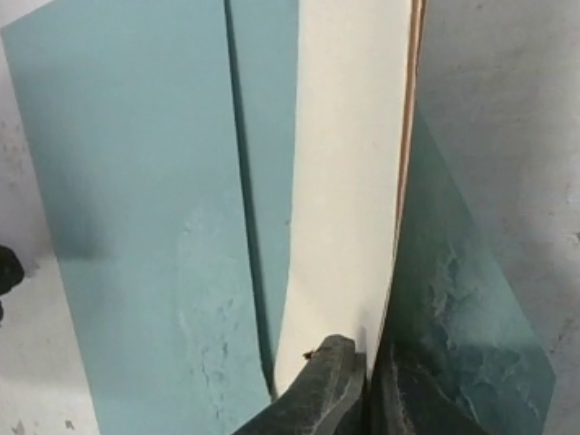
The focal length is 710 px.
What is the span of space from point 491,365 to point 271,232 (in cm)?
7.3

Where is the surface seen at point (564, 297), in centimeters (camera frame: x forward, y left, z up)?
(13.8, -5.6, -1.6)

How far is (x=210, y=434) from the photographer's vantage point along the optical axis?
20.8cm

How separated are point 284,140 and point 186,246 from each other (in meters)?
0.05

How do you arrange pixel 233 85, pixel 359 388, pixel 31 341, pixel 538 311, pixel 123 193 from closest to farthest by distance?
pixel 359 388 < pixel 538 311 < pixel 233 85 < pixel 123 193 < pixel 31 341

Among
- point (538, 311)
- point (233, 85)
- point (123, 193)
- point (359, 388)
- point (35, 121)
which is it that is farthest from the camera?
point (35, 121)

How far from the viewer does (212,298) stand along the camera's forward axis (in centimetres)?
19.9

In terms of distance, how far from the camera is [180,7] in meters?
0.19

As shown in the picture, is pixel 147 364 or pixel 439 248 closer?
pixel 439 248

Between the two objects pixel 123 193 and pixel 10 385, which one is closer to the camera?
pixel 123 193

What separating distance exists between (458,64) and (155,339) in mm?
124

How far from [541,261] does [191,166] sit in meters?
0.10

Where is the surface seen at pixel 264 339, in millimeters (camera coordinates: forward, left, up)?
(189, 6, -33)

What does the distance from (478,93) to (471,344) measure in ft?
0.17

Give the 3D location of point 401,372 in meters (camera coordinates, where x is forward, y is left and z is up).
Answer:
(0.114, -0.019, -0.026)

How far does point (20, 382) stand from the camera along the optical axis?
267 millimetres

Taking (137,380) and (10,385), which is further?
(10,385)

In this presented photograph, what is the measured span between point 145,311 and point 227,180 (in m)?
0.05

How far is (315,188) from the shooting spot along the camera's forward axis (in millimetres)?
147

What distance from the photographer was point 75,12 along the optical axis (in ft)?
0.71

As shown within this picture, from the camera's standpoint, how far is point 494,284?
0.425 ft

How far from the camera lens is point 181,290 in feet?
0.68

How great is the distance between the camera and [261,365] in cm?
19.1
